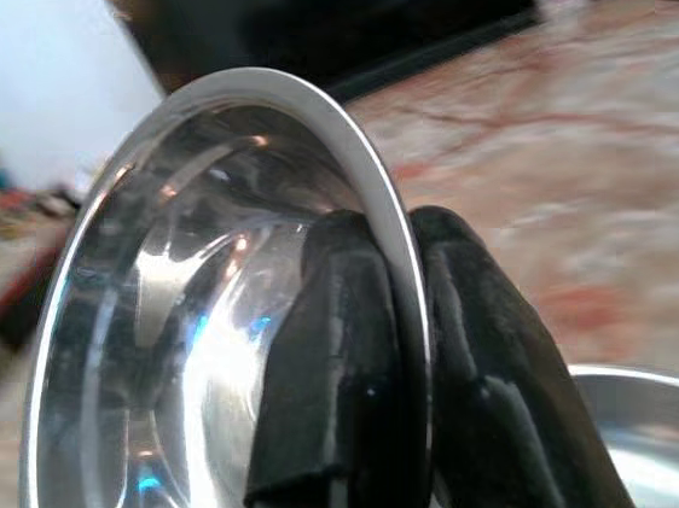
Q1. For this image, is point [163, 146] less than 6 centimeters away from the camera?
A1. no

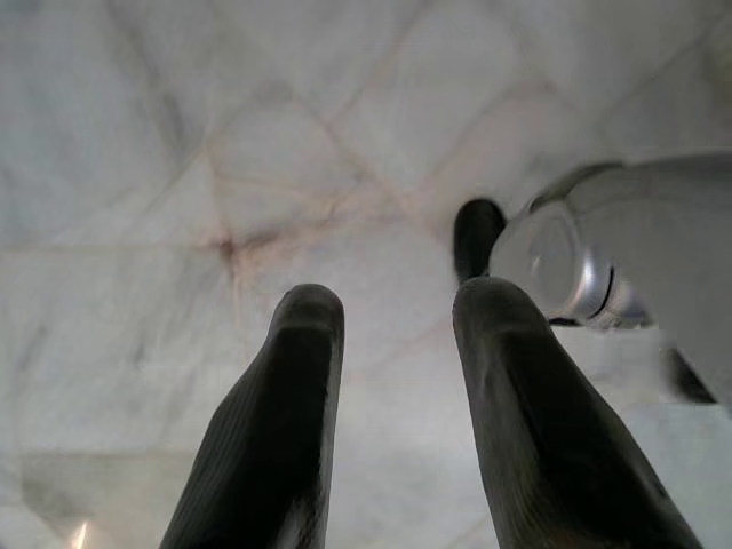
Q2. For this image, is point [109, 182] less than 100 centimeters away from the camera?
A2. yes

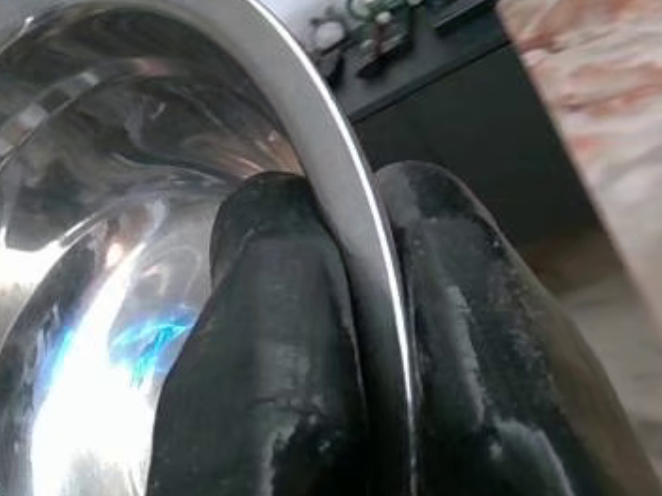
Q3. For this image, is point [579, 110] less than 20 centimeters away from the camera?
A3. no

